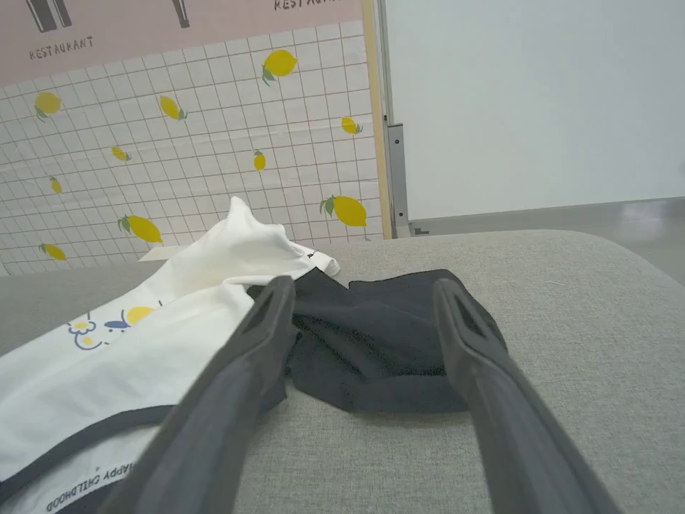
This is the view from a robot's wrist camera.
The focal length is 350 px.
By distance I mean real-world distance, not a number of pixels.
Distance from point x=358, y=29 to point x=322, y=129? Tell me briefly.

That's roughly 0.204 meters.

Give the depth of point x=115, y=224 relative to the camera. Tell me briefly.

About 0.963 meters from the camera.

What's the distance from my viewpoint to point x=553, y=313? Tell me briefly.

0.276 meters.

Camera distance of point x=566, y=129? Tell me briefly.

The depth is 0.881 meters.

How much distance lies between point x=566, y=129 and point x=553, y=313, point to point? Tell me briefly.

Roughly 0.820 meters.

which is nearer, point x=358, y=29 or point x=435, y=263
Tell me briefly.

Point x=435, y=263, I think.

